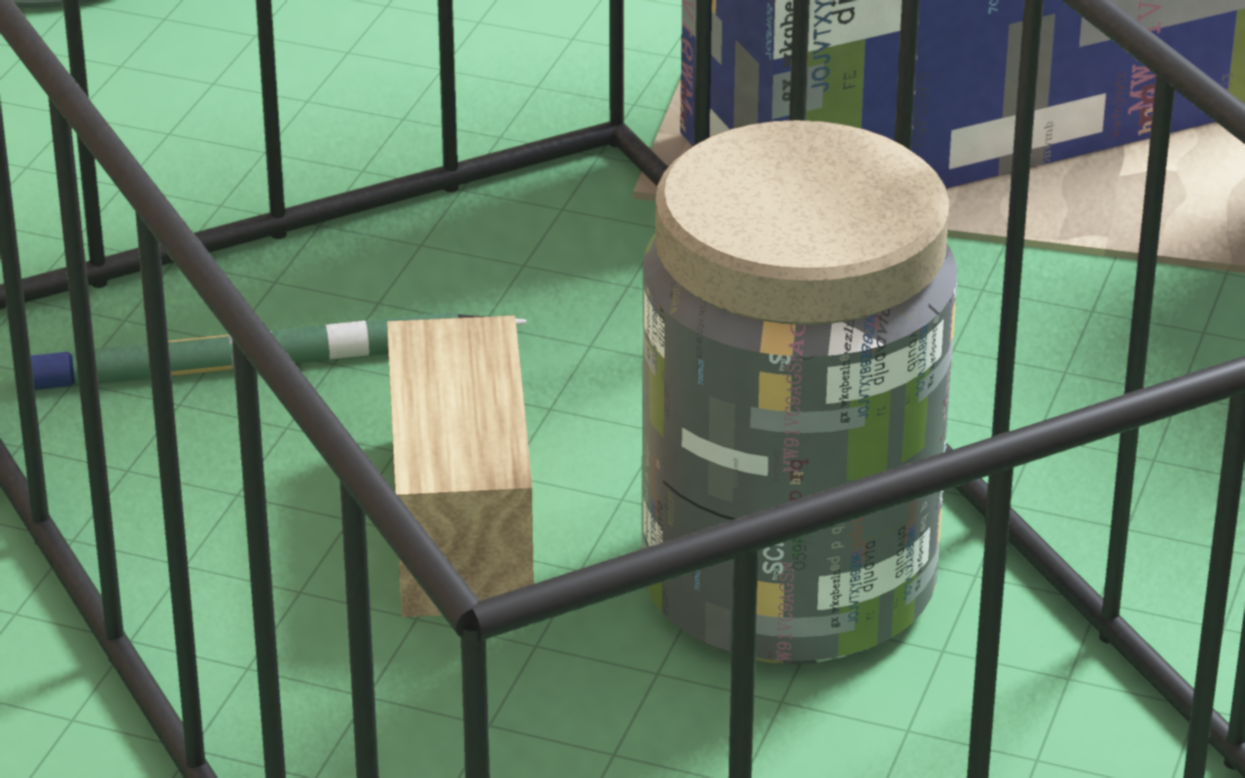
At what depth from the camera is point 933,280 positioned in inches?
31.17

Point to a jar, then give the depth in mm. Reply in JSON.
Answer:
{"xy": [797, 375], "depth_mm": 778}

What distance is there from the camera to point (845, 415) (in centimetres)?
78.5

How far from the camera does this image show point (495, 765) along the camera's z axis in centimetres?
80.3

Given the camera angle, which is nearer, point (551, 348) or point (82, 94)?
point (82, 94)

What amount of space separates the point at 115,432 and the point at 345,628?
10.2 centimetres

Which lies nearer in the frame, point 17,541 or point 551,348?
point 17,541

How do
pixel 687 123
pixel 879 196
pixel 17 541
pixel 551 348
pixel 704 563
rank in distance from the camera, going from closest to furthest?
pixel 704 563 < pixel 879 196 < pixel 17 541 < pixel 551 348 < pixel 687 123

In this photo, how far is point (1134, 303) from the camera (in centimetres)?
78.5

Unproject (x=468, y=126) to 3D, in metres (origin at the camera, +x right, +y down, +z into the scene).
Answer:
(-0.045, -0.076, 1.031)

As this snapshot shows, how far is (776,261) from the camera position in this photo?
0.77m

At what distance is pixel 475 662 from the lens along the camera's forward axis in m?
0.60

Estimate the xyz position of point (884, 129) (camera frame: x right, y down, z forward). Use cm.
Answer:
(7.2, -7.1, 97.7)

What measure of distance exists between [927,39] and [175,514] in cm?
30.4

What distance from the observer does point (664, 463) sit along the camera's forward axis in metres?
0.81

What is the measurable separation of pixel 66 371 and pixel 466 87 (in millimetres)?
184

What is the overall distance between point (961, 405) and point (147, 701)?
23.4 cm

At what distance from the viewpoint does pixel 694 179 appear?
0.80 metres
